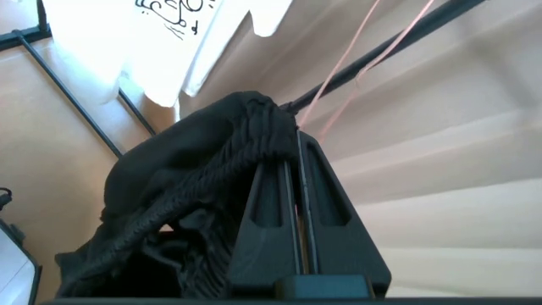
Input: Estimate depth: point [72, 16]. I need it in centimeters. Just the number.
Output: 52.5
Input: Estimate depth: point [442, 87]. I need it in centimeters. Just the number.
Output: 52.6
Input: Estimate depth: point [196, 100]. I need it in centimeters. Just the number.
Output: 103.4
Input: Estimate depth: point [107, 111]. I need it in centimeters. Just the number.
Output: 112.3
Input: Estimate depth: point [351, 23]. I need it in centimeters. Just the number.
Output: 58.0
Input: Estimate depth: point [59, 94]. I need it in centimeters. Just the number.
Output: 104.8
